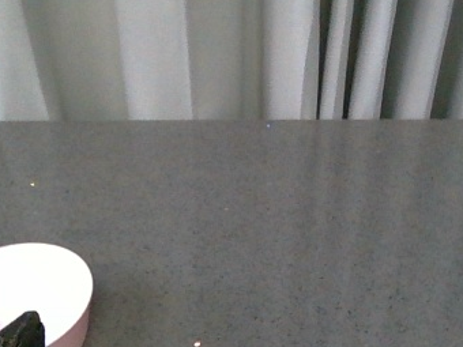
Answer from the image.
Operator: I need the approach-axis distance from the fingertips to the bowl @ [10, 281]. Round it.
Robot: 26cm
Operator: From the jaws, how far left or right is the bowl @ [10, 281]? Round it.
Robot: 18cm to the left
